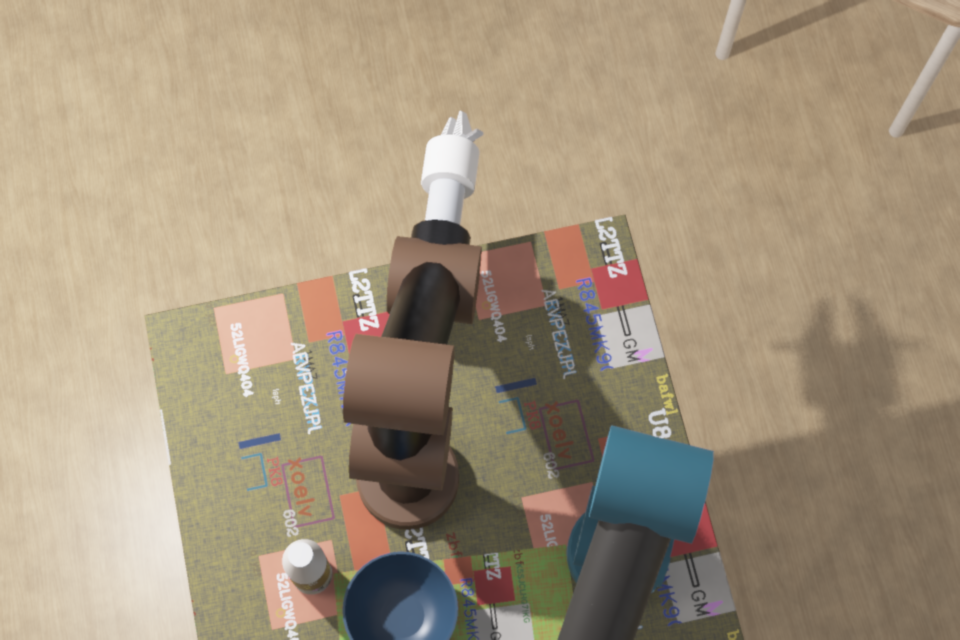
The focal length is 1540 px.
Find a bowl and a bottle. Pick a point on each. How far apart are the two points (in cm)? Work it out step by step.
Bowl: pixel (400, 600), depth ≈ 200.2 cm
Bottle: pixel (307, 566), depth ≈ 189.4 cm
Gap across the image ≈ 12.5 cm
Depth gap = 200.2 - 189.4 = 10.8 cm
Total distance = √(gap across the image² + depth gap²) = √(12.5² + 10.8²) = 16.5 cm
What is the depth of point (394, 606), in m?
2.000
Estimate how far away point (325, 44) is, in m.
3.132
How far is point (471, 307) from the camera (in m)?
1.981
